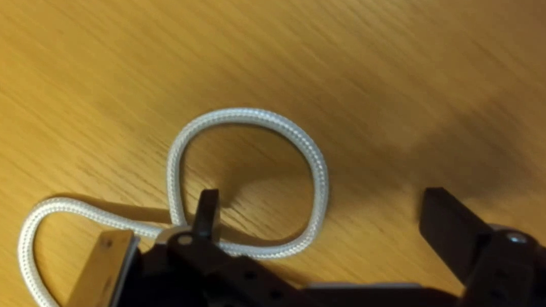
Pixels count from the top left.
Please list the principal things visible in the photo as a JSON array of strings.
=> ["white braided cord", "wood-grain surface", "black gripper"]
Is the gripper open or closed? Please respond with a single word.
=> Open
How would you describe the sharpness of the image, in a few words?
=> Slightly soft and low-resolution
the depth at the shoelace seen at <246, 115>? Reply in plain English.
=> It's roughly 156 millimeters from the lens.
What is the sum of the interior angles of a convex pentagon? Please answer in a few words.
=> 540 degrees
